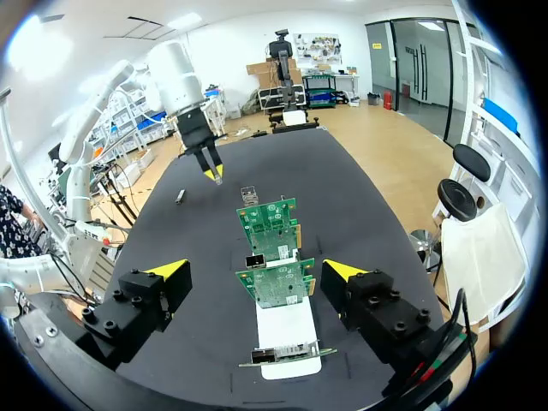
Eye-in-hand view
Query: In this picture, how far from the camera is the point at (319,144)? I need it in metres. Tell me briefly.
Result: From where the picture was taken, the point at (319,144) is about 0.576 metres away.
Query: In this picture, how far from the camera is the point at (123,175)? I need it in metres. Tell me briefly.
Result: From where the picture was taken, the point at (123,175) is about 2.416 metres away.
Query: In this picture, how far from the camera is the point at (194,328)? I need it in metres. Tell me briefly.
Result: From where the picture was taken, the point at (194,328) is about 0.219 metres away.
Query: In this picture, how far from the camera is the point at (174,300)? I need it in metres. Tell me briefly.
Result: From where the picture was taken, the point at (174,300) is about 0.077 metres away.
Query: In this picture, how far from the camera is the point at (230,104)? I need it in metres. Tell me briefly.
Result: From where the picture was taken, the point at (230,104) is about 3.290 metres away.
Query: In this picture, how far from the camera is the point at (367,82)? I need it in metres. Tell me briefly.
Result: From where the picture was taken, the point at (367,82) is about 3.099 metres away.
